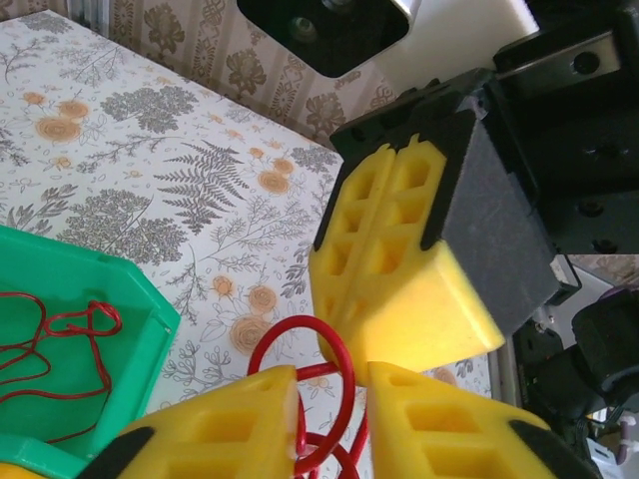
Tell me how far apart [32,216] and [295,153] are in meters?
0.321

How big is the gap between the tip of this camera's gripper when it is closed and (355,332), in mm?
14

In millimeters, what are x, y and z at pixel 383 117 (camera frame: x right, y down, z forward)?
(21, -43, 136)

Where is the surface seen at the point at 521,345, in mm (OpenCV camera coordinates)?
(236, 125, 458)

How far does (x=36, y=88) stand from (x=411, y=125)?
0.493 metres

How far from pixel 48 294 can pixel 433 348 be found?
0.901ft

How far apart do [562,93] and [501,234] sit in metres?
0.044

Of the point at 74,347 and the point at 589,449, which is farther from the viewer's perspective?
the point at 589,449

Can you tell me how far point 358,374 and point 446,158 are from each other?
0.057 m

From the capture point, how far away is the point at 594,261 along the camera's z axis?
66.0 centimetres

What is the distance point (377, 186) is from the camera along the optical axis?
11.2 cm

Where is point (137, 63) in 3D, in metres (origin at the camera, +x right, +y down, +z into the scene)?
(-0.263, -0.250, 0.545)

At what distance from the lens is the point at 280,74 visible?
1.958ft

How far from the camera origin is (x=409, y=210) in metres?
0.099

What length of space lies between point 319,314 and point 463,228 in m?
0.043

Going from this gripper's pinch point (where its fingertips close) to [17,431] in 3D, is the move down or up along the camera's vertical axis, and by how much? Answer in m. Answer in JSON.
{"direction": "down", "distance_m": 0.081}

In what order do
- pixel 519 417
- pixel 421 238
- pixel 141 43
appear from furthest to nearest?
pixel 141 43
pixel 421 238
pixel 519 417

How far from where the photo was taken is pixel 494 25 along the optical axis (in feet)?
0.363

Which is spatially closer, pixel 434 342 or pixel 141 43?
pixel 434 342

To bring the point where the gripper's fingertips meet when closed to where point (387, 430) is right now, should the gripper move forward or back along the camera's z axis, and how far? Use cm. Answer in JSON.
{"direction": "back", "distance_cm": 2.8}

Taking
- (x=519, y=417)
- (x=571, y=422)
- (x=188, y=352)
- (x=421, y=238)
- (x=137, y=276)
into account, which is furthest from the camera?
(x=571, y=422)

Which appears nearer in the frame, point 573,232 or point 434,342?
point 434,342

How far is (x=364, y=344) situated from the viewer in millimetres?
92

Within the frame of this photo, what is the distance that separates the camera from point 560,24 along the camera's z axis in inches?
3.88

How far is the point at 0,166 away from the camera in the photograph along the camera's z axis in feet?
1.158

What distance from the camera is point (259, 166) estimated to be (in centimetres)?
50.1

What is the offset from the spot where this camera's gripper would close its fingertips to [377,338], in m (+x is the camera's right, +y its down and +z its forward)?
(0.011, -0.011, -0.002)
